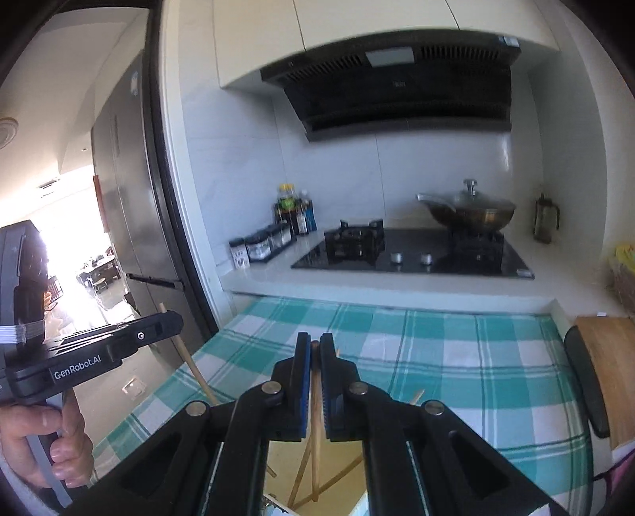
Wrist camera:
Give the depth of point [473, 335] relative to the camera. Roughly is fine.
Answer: It's roughly 43 cm from the lens.
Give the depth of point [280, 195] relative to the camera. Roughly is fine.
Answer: It's roughly 112 cm from the lens.
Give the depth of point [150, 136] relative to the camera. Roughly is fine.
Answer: It's roughly 59 cm from the lens.
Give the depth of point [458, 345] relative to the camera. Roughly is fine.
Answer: It's roughly 42 cm from the lens.
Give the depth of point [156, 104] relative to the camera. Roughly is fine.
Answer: It's roughly 53 cm from the lens.
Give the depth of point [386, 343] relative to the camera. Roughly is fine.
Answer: It's roughly 48 cm from the lens.
